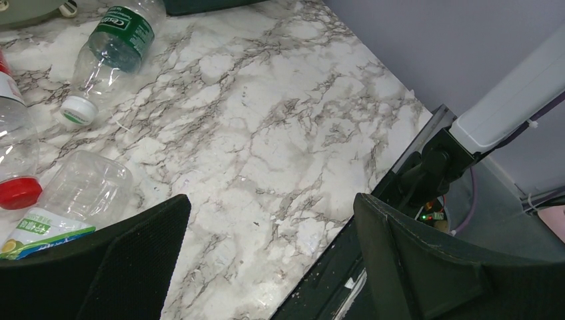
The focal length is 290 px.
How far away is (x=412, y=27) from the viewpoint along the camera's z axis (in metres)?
0.656

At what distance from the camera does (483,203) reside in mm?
603

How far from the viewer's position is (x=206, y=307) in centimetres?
32.0

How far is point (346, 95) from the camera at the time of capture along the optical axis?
1.917 feet

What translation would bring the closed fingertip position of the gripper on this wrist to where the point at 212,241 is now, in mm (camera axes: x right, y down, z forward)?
(-82, 77, 205)

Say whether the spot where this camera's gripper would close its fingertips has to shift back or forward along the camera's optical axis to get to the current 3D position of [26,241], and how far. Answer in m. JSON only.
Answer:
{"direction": "forward", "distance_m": 0.083}

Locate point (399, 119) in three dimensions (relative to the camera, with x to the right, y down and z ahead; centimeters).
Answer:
(24.6, -9.5, 62.0)

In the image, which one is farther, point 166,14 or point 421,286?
point 166,14

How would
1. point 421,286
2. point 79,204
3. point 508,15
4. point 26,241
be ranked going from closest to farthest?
point 421,286
point 26,241
point 79,204
point 508,15

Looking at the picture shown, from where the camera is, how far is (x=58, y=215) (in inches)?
10.82

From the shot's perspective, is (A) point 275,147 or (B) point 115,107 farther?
(A) point 275,147

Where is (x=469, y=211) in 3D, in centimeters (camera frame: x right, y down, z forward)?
(36.9, 9.6, 57.4)

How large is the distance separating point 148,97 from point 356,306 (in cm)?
40.8

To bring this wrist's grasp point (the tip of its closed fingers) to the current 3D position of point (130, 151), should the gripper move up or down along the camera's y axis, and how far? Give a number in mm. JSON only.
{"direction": "up", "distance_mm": 34}

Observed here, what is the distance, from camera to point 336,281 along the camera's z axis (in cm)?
39.7

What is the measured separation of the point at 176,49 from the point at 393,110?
1.466 ft

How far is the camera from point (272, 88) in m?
0.510

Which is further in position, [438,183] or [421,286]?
[438,183]

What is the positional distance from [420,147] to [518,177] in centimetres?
28.7

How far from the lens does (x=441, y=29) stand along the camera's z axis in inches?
24.52

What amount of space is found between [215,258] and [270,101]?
27.1 cm

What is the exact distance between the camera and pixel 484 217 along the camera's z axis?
584 millimetres

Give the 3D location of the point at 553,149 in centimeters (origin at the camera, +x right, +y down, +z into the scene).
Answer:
(57.2, -3.2, 61.0)

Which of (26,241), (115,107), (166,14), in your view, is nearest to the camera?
(26,241)

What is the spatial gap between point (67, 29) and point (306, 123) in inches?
14.88

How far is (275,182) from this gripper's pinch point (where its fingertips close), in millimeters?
279

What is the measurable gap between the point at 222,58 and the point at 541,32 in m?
0.583
